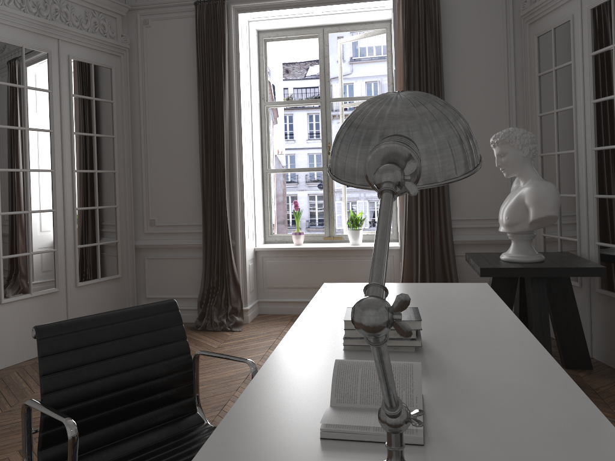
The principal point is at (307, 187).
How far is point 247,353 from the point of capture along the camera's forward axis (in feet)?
13.7

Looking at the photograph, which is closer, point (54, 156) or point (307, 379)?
point (307, 379)

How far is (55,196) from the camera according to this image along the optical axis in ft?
14.6

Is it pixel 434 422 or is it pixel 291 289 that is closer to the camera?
pixel 434 422

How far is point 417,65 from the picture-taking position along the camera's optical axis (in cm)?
475

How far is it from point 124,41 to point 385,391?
5298mm

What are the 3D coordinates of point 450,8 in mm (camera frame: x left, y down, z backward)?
(-1299, -1627, -4815)

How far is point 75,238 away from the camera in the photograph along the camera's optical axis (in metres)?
4.63

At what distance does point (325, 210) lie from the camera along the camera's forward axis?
224 inches

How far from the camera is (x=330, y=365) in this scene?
1.65 metres

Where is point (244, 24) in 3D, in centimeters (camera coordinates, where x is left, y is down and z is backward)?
(64, -164, -535)

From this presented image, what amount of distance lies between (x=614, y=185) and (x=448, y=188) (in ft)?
4.79

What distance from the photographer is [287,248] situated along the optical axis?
17.7 feet

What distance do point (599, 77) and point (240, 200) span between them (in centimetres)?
317

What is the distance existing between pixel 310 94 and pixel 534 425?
7.68m

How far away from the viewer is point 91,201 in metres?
4.82

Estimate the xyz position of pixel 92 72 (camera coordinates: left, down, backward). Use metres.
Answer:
(1.97, -1.05, -4.86)

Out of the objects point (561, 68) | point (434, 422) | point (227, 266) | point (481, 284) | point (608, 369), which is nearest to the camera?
point (434, 422)

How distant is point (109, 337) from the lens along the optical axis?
65.9 inches

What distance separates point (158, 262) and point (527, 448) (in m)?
4.63

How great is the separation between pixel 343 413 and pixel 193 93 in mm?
4434

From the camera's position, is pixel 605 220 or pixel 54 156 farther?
pixel 54 156

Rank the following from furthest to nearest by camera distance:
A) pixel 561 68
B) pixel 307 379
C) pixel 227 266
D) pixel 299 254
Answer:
pixel 299 254 → pixel 227 266 → pixel 561 68 → pixel 307 379
